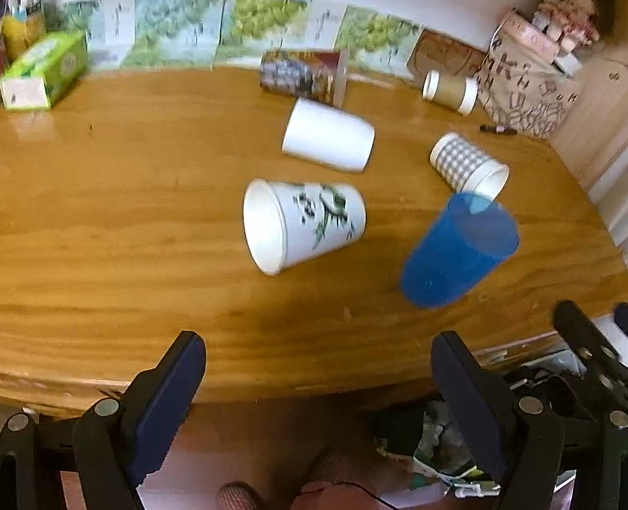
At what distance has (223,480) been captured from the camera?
2.472 ft

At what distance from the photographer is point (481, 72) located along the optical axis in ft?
1.91

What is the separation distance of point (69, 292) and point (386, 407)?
2.720 ft

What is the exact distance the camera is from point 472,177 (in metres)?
0.36

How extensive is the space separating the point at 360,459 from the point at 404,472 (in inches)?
5.13

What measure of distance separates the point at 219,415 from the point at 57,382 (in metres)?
0.74

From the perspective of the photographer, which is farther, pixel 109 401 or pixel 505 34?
pixel 505 34

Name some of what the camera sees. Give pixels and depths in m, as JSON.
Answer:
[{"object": "brown cup", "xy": [451, 91], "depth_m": 0.497}, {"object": "green tissue box", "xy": [42, 72], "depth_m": 0.284}, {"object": "checked paper cup", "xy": [467, 164], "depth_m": 0.366}, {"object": "printed cup", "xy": [302, 75], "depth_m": 0.389}, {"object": "panda paper cup", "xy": [302, 223], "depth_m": 0.244}, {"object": "plain white cup", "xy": [327, 136], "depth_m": 0.332}]

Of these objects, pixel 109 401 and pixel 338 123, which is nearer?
pixel 109 401

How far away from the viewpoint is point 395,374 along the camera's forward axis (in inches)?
10.56

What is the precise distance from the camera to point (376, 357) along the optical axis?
26.4 cm

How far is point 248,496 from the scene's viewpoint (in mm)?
715

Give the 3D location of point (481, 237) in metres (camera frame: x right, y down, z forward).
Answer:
(0.119, -0.012, 0.224)

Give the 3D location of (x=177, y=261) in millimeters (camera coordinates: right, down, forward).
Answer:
(-113, 6, 268)

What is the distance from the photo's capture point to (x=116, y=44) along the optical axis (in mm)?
444

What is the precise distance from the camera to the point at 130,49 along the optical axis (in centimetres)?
44.1

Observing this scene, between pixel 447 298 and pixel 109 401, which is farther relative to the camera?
pixel 447 298

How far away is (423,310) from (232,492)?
76.6 cm
